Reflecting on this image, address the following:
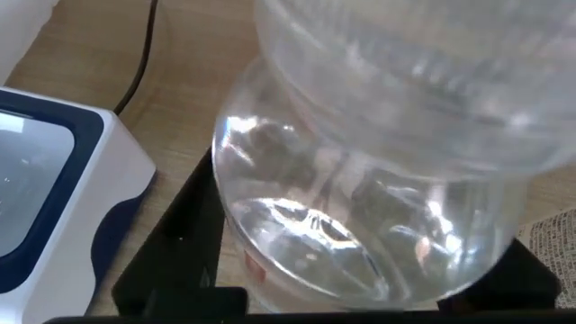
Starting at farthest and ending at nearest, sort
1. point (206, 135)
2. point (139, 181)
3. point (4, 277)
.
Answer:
point (206, 135) > point (139, 181) > point (4, 277)

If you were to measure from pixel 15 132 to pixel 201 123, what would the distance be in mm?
117

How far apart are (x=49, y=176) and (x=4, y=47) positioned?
0.530ft

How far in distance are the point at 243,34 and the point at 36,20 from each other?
0.184m

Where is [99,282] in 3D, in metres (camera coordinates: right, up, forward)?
(-0.110, -0.070, 0.167)

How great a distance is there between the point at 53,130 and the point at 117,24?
182 mm

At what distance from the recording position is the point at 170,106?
250mm

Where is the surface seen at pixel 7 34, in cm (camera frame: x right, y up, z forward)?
(-22.1, 9.9, 22.7)

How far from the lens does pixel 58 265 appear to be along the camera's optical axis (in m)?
0.133

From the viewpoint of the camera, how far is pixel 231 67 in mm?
270

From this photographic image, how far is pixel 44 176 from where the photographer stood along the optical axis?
148 millimetres

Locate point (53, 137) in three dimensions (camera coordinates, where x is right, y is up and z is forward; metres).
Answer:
(-0.127, 0.013, 0.156)

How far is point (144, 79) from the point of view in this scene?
0.852ft

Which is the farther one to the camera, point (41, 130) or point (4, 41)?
point (4, 41)

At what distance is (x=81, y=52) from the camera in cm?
26.8

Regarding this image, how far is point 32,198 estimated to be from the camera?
5.63 inches

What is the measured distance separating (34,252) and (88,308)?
0.058m

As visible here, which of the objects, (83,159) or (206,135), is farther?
(206,135)

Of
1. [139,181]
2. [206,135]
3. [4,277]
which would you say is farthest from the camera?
[206,135]

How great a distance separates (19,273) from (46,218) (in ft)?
0.080

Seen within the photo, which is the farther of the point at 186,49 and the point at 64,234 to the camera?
the point at 186,49

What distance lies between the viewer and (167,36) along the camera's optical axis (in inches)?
11.09

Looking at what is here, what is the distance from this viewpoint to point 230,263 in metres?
0.192
